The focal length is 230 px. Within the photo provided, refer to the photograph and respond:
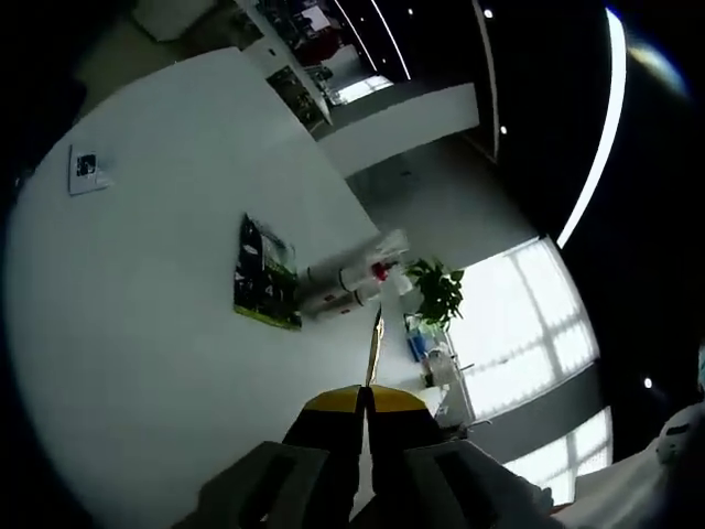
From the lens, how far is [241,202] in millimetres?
284

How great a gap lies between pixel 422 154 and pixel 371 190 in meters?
1.014

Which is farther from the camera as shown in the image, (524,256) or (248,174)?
(524,256)

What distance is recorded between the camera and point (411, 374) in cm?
81.9

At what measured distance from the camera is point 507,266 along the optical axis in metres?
2.357

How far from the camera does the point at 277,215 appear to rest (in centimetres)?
36.8

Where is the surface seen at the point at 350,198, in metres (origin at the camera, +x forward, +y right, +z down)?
(1.029, -0.057, -0.367)

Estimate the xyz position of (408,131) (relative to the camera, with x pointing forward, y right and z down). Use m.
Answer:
(2.332, 0.533, -1.743)

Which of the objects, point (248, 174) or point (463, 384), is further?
point (463, 384)

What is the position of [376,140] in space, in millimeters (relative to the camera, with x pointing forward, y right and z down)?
(2383, 152, -1616)

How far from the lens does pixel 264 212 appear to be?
335mm

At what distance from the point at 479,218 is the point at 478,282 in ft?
2.713

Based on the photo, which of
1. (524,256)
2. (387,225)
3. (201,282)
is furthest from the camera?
(387,225)

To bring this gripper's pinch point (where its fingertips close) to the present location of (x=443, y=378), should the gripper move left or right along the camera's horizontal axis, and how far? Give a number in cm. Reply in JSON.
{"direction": "right", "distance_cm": 37.0}

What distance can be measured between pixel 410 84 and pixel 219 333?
10.533ft

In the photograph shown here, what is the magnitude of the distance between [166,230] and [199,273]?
0.054 metres

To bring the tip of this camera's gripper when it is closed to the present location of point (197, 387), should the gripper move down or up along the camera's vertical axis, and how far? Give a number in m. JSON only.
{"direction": "down", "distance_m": 0.035}

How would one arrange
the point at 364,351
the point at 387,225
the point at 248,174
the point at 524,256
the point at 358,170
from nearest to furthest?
the point at 248,174
the point at 364,351
the point at 524,256
the point at 358,170
the point at 387,225

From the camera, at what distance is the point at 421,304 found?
114.2 centimetres

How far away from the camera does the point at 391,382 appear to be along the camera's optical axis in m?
0.571

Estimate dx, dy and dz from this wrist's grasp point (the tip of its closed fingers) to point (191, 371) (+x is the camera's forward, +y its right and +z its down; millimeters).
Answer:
(10, -132, 22)

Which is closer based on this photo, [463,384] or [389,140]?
[463,384]

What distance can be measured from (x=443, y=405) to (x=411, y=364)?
65.02 inches

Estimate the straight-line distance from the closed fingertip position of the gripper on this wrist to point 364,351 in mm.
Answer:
382

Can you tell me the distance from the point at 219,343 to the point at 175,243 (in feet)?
0.335

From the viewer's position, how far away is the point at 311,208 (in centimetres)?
52.5

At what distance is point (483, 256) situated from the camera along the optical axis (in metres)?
2.469
